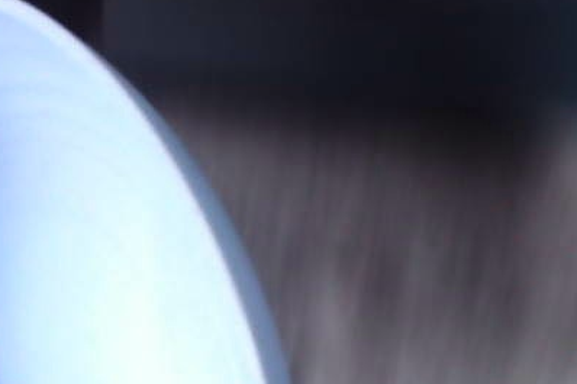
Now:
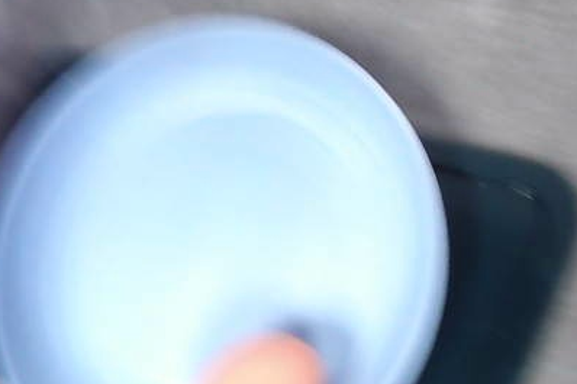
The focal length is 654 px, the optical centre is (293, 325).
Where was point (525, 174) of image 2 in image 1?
out of view
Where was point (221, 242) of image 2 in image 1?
out of view
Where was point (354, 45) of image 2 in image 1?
out of view
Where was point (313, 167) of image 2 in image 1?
out of view
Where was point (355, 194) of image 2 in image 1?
out of view
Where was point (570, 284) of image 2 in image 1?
out of view
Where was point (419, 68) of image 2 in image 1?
out of view
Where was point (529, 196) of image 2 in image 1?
out of view
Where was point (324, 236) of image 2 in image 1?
out of view
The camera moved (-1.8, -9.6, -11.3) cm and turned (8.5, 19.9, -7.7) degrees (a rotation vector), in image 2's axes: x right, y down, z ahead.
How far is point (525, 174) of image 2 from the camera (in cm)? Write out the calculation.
In image 1: out of view, so can't triangulate
Estimated depth ≈ 25.5 cm
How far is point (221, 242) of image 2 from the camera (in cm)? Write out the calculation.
In image 1: out of view, so can't triangulate
Estimated depth ≈ 29.0 cm
